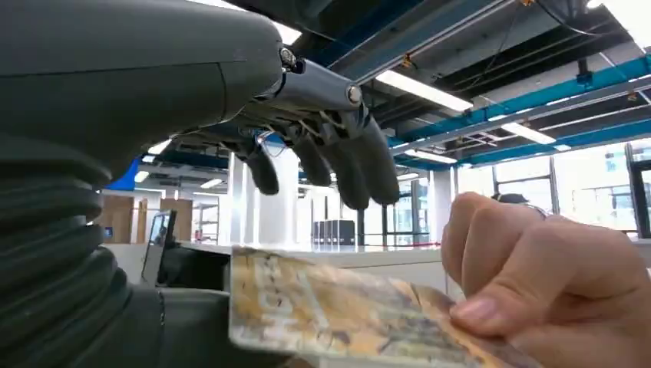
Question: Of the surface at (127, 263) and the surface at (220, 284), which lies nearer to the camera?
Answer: The surface at (220, 284).

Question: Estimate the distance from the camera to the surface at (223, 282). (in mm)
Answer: 916 millimetres.

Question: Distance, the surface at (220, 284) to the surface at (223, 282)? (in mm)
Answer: 12 millimetres.

